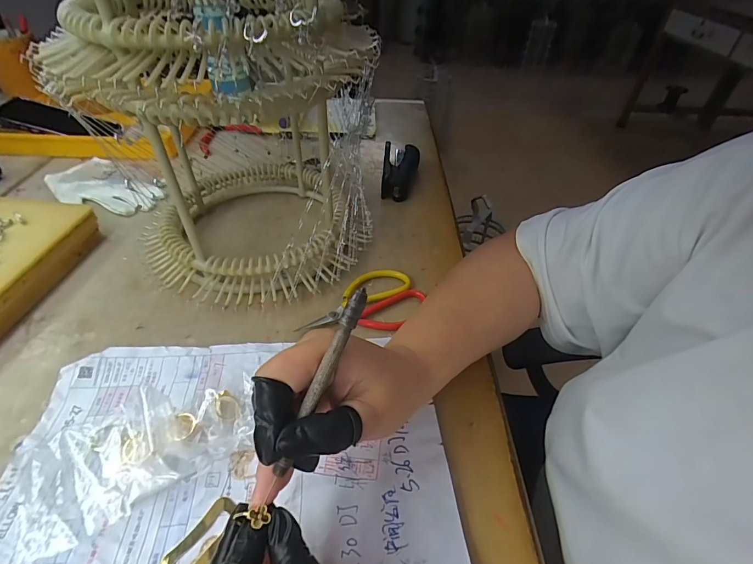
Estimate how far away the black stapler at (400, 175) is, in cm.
55.4
